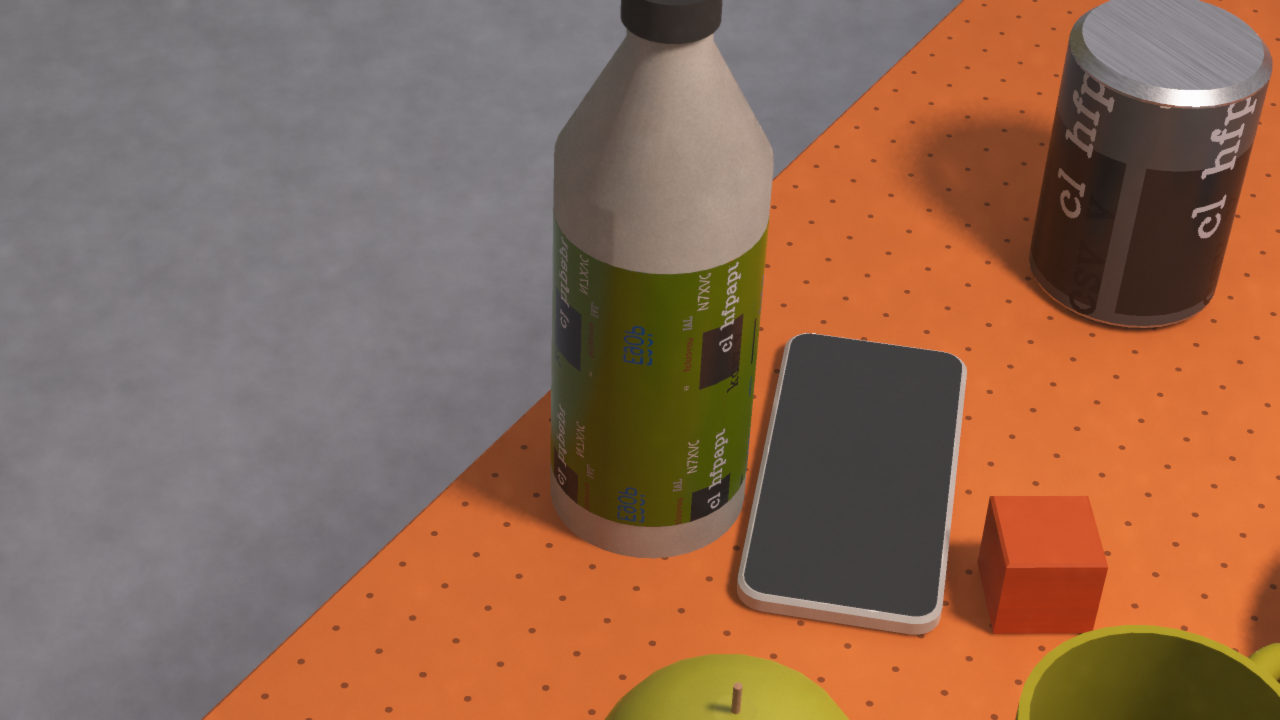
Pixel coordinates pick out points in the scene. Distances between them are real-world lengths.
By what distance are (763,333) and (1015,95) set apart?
0.21 meters

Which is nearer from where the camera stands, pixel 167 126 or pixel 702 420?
pixel 702 420

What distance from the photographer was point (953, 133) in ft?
3.14

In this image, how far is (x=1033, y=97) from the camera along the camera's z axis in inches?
38.65

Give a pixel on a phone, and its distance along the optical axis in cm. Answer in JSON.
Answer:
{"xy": [856, 485], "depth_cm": 77.5}

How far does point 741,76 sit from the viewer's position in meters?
2.46

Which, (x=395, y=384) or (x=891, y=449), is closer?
(x=891, y=449)

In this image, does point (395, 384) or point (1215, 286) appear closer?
point (1215, 286)

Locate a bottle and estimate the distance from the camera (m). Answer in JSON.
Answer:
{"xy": [657, 289], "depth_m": 0.680}

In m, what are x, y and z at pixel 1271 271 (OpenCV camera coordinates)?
(0.254, -0.036, 0.891)

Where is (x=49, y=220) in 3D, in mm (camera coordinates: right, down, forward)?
(-591, -140, 2220)

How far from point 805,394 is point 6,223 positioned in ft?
5.16

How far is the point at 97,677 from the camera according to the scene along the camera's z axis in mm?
1766

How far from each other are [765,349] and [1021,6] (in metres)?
0.29

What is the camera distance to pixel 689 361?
70.1cm

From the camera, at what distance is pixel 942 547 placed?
2.471ft

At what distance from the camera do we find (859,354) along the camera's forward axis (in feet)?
2.72

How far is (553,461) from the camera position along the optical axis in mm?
761

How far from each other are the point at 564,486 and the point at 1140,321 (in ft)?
0.80
